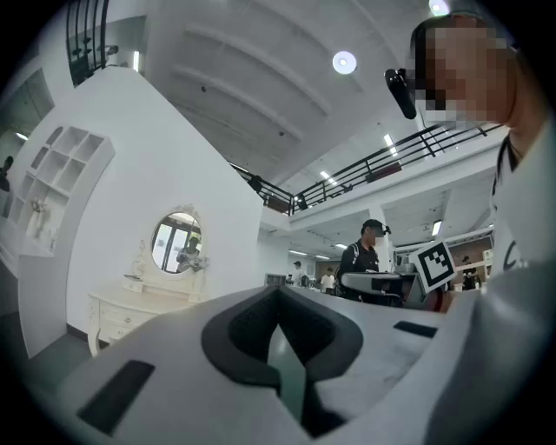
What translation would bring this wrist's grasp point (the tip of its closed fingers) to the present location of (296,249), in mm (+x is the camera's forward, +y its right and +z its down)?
(5533, 843, 1132)

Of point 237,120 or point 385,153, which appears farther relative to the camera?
point 237,120

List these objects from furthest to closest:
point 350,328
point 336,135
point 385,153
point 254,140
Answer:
point 254,140 → point 336,135 → point 385,153 → point 350,328

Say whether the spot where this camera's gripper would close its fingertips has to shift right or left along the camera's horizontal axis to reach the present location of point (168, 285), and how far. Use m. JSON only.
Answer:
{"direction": "left", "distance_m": 0.930}

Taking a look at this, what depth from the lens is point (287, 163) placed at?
5.137 metres

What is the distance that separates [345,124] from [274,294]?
5273 mm

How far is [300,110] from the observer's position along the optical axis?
11.984ft

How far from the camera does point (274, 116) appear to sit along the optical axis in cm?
387.1

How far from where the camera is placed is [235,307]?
7.0 cm

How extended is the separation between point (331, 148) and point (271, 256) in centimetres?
435.5

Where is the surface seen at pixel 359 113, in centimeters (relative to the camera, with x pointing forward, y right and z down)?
(312.5, 267.4, -357.9)

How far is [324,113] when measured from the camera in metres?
3.594

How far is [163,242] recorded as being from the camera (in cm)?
94.4

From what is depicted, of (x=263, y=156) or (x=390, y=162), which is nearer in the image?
(x=390, y=162)

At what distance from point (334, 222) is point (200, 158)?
3079 millimetres

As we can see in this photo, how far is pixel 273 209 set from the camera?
12.736 feet

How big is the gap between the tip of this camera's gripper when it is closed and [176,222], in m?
1.328

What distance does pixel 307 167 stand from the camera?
5.241m

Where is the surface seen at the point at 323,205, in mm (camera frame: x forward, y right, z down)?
(3146, 1153, -432)

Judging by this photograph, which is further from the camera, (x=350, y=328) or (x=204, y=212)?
(x=204, y=212)

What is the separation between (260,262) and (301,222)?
6.333ft

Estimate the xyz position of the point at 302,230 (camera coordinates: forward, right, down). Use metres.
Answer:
(3.987, 0.786, 0.243)

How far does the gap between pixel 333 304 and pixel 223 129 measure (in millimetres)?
6109

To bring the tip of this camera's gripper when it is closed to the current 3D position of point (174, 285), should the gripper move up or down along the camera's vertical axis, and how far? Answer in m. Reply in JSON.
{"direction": "down", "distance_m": 0.487}

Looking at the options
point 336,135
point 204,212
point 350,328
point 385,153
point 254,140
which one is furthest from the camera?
point 254,140

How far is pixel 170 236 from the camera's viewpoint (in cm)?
99.3

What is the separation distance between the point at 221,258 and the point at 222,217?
1.400 feet
